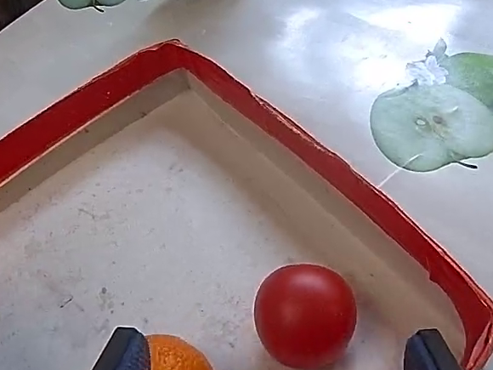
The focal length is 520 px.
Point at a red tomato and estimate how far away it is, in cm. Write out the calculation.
Pixel: (304, 306)
Edge pixels: (304, 264), (304, 368)
Span in the image = 368 - 264 = 104 px
True span ≈ 3.2 cm
Distance = focal length · true span / span in the image = 520 · 3.2 / 104 = 16.0 cm
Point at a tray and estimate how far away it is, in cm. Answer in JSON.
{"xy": [149, 198], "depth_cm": 22.4}
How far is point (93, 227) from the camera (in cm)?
21.9
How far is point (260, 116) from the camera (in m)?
0.213
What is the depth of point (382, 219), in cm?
17.4
